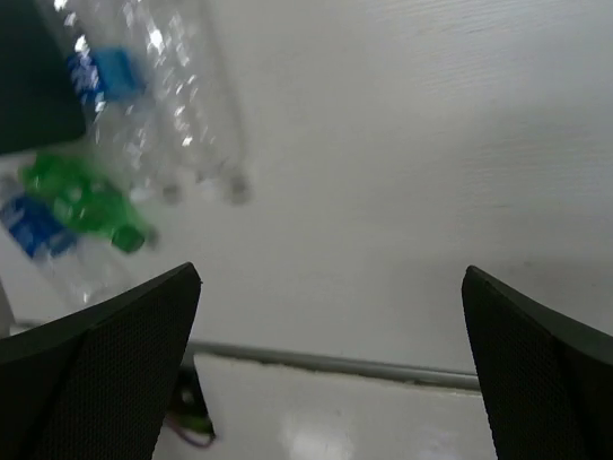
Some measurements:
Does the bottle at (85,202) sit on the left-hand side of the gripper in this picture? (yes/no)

Yes.

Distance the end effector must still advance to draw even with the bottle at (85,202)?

236 millimeters from the fingertips.

